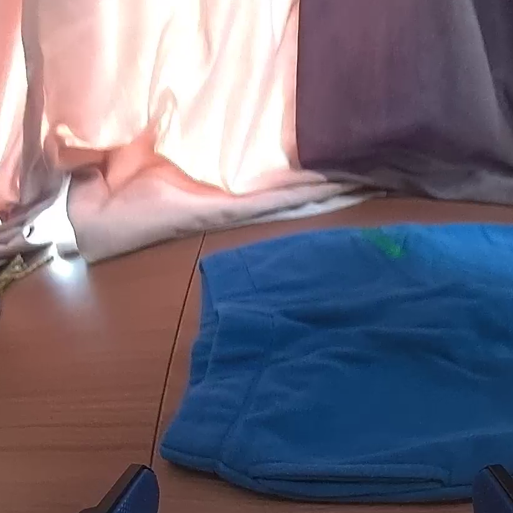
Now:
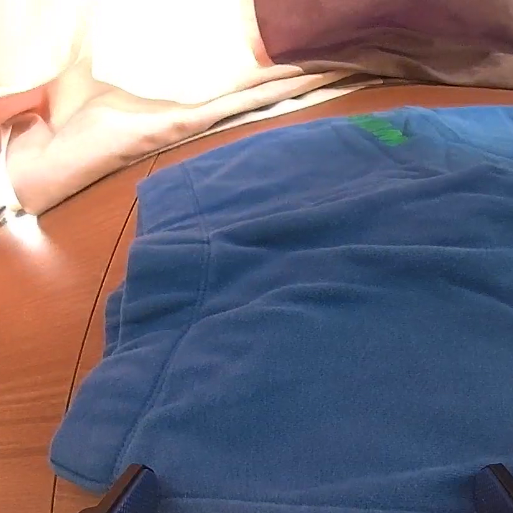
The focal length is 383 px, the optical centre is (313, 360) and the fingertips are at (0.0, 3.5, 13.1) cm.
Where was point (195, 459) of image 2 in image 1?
[280, 442]
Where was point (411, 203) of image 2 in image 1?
[406, 303]
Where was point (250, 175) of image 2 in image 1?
[290, 268]
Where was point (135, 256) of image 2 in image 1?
[221, 318]
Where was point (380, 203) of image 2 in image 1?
[386, 303]
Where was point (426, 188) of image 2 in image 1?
[417, 294]
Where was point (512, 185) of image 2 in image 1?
[470, 293]
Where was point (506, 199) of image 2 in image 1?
[466, 301]
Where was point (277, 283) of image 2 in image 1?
[319, 346]
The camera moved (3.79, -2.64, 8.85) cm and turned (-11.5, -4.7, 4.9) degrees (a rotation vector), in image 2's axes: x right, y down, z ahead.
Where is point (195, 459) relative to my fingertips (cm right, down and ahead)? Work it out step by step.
Same point in image 1: (280, 442)
Lens distortion: small
Without the rotation = (280, 442) rotated by (11.5, 4.7, -4.9) degrees = (316, 365)
Disparity in x = 316 - 195 = 121 px
Pixels from centre = 316 - 313 = 3 px
Depth = (focal length · move right - pixels from centre · move ahead) / disparity = (383 · 3.79 - 3 · 8.85) / 121 = (1451.57 - 26.55) / 121 = 1425.02 / 121 = 11.8 cm
Right of the camera ≈ -3.8 cm
Down from the camera ≈ 3.2 cm
From the fingertips = (right, down, depth) - fingertips = (-3.8, 3.2, 11.8) - (0.0, 3.5, 13.1) = (-3.8, -0.3, -1.3) cm
Between the fingers? maybe
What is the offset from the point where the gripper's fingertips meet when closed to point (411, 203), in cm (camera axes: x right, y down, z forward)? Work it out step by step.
Same point in image 1: (406, 303)
Lens distortion: too large to triangulate
Depth by eye ≈ 16.1 cm
Right of the camera ≈ 4.5 cm
Down from the camera ≈ -7.2 cm
From the fingertips = (right, down, depth) - fingertips = (4.5, -7.2, 16.1) - (0.0, 3.5, 13.1) = (4.5, -10.7, 3.0) cm
Between the fingers? no
